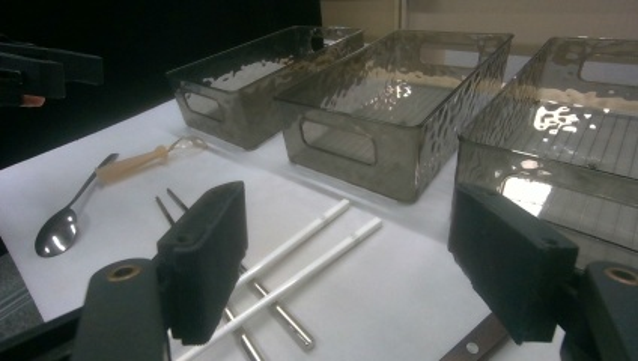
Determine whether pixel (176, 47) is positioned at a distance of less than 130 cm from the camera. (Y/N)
Y
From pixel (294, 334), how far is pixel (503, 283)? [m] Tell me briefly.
Between pixel (294, 334) and pixel (503, 283), the distance is 0.16 m.
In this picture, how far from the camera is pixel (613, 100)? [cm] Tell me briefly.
Seen from the camera, pixel (613, 100) lies at a depth of 36 cm.
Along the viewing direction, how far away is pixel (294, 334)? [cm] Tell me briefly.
Measured from the camera, pixel (294, 334) is 21 cm away.
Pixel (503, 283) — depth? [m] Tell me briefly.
From where the picture was taken, pixel (503, 283) is about 0.08 m away.
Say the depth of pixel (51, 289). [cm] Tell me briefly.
The distance between the lens and pixel (51, 289) is 26 cm.
